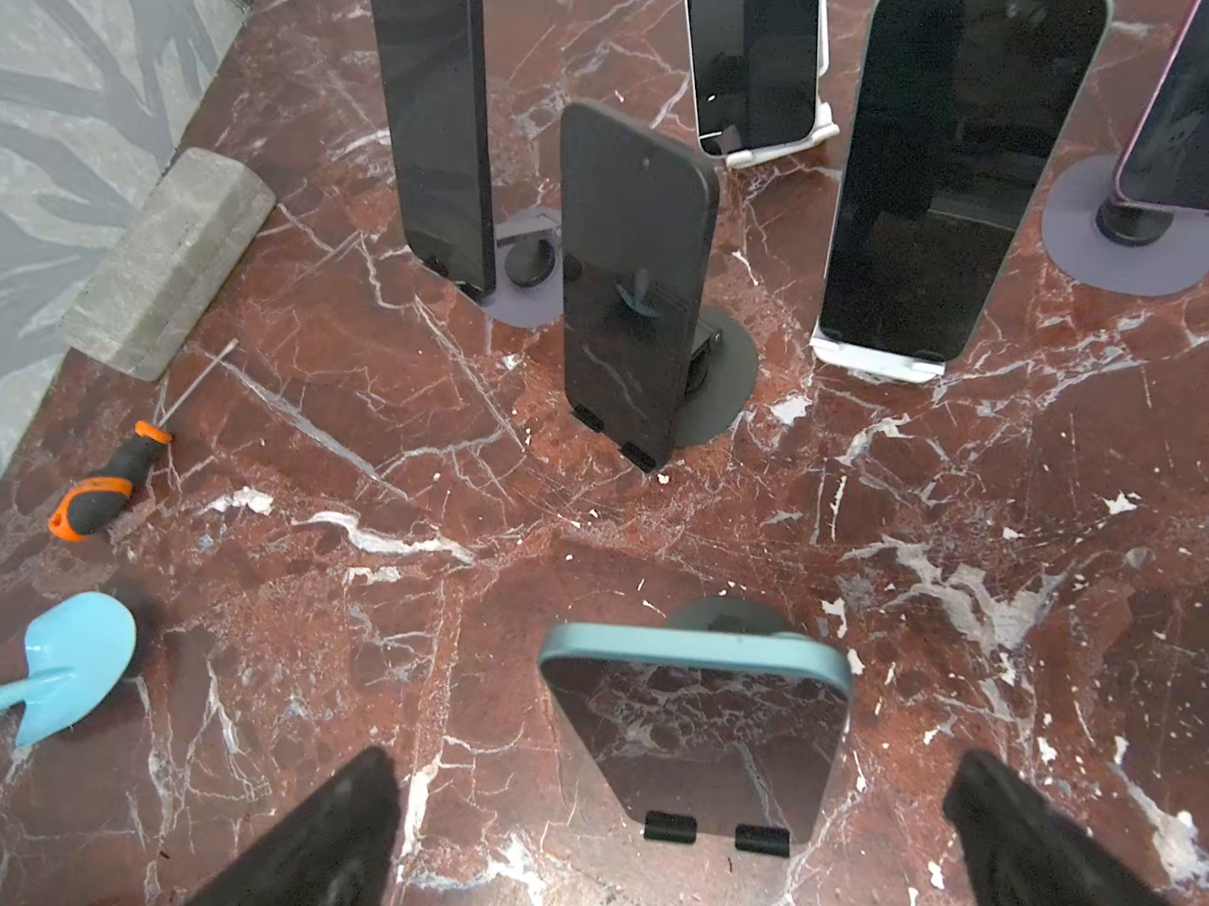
Prompt: between the phone located at (982, 44) and the orange-handled screwdriver which is further from camera
A. the orange-handled screwdriver
B. the phone
Response: A. the orange-handled screwdriver

Prompt: How long is the grey block in reality?
A. 0.280 m
B. 0.159 m
C. 0.493 m
Response: B. 0.159 m

Prompt: Please report the distance between the lens and the round grey stand located at (712, 409).
A. 0.470 m
B. 0.314 m
Response: B. 0.314 m

